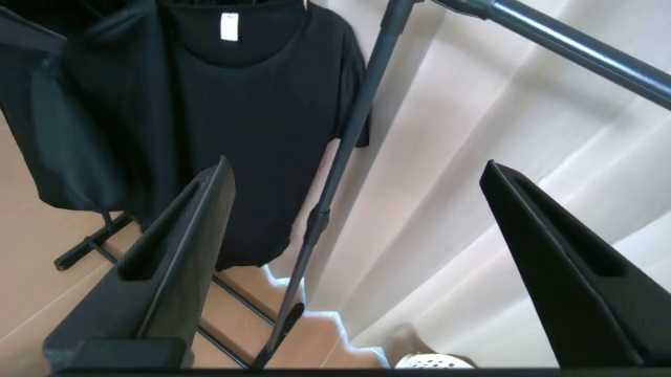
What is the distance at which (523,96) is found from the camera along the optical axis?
1.591 feet

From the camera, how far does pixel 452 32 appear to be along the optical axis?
1.471 ft

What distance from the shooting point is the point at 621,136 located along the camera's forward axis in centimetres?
41.9

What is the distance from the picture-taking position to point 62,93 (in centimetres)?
36.3

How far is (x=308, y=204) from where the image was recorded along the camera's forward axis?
35.27 inches

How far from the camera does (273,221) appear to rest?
85.0 cm

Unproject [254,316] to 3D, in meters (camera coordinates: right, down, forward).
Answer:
(-0.281, 0.452, 1.194)

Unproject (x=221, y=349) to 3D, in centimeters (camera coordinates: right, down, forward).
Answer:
(-36.8, 52.6, 110.3)

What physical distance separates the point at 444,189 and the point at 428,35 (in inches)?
12.08

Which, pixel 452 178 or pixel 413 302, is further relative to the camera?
pixel 413 302

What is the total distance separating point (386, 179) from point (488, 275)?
0.982 feet

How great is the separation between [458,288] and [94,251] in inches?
45.20

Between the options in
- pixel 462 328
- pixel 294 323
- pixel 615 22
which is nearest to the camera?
pixel 615 22

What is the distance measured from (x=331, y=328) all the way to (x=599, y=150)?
1.04 meters

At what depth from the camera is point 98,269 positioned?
1.08 meters

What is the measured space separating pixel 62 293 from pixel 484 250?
119.4 centimetres

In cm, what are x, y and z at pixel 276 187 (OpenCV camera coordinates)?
(-12.8, -0.5, 75.6)

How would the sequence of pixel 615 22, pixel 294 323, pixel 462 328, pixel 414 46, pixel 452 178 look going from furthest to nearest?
pixel 294 323, pixel 462 328, pixel 452 178, pixel 414 46, pixel 615 22

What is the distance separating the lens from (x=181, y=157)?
0.53 m

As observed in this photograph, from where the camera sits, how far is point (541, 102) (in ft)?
1.52

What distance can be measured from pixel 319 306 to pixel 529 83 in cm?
99.2

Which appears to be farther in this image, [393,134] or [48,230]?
[48,230]

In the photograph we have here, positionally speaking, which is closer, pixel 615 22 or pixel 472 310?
pixel 615 22
